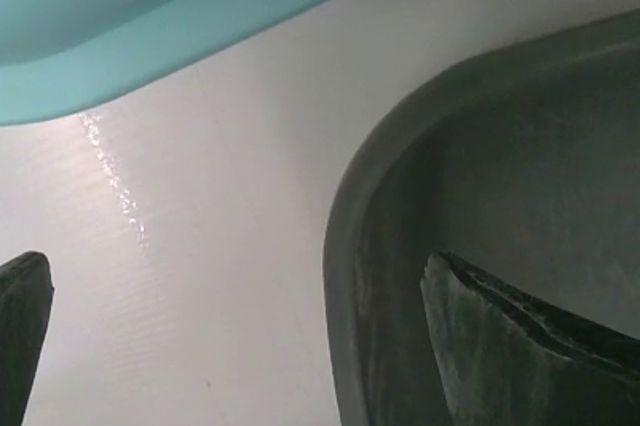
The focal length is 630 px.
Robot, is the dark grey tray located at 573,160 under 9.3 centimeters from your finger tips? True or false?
false
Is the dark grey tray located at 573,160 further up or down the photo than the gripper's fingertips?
up
